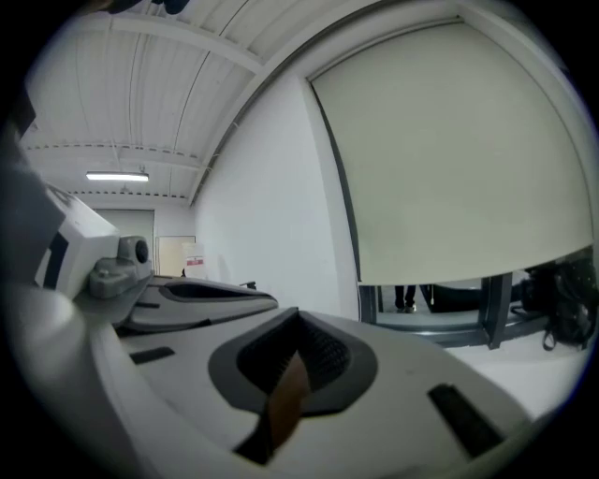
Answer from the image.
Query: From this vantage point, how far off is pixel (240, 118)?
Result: 127.8 cm.
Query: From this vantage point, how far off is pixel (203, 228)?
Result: 223.7 cm.
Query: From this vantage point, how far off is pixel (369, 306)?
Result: 79.3 cm.
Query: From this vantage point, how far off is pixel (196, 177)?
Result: 234.2 cm.
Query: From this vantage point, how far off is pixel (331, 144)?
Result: 78.7 cm.
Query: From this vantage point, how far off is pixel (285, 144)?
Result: 75.1 cm.
